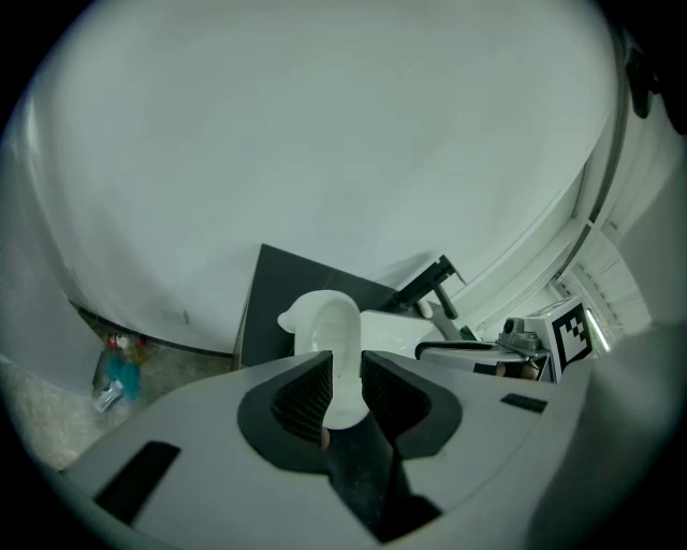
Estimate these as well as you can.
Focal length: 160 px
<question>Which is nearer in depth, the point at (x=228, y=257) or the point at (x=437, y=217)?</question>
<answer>The point at (x=228, y=257).</answer>
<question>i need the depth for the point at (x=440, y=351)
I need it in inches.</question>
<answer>5.5 inches.</answer>
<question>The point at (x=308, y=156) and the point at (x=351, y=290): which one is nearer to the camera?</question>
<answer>The point at (x=308, y=156).</answer>
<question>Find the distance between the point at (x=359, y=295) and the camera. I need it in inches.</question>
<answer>14.0 inches.</answer>
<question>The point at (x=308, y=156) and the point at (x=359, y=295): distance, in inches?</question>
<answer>11.0 inches.</answer>
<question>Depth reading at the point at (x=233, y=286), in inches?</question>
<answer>13.0 inches.</answer>
